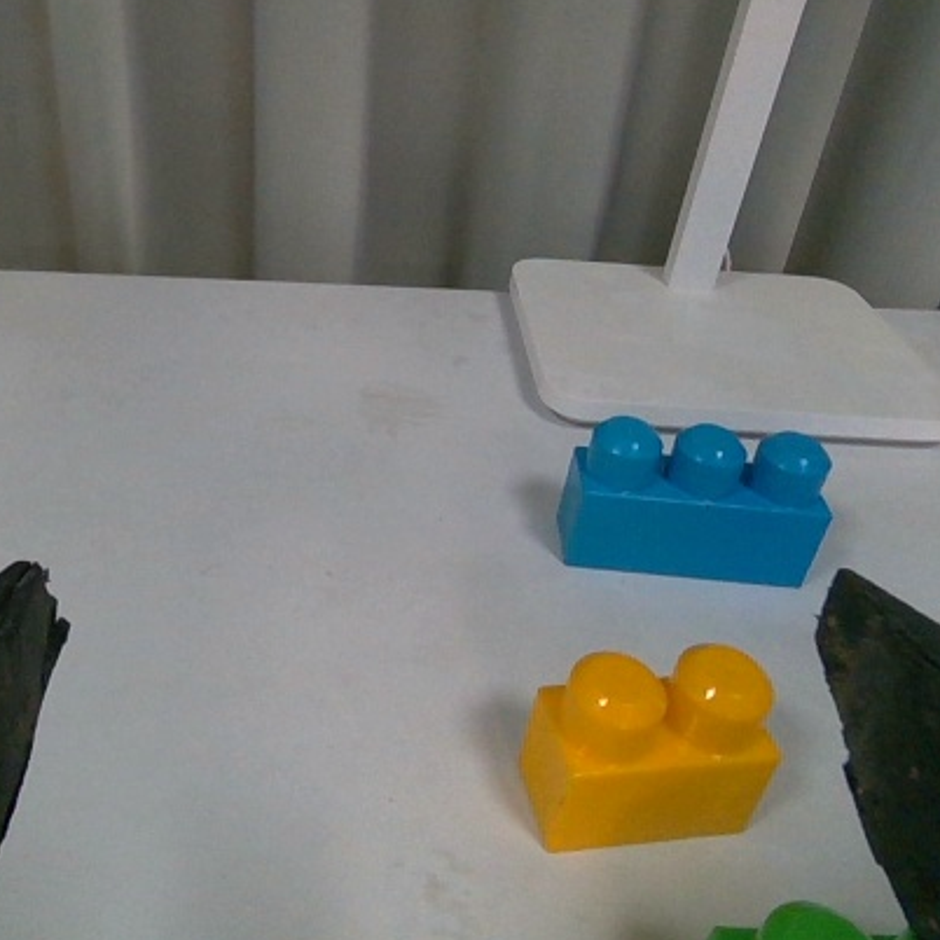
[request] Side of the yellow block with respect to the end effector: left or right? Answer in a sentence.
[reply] Aligning the TCP with the yellow block requires a shift to the right.
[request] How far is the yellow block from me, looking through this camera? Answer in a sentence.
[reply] Relative to the camera, the yellow block sits at a depth of 10.0 inches.
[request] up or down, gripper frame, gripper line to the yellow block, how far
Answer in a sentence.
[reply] In the wrist camera image, the vertical offset of the yellow block from the gripper's pointing line is 5.4 inches down.
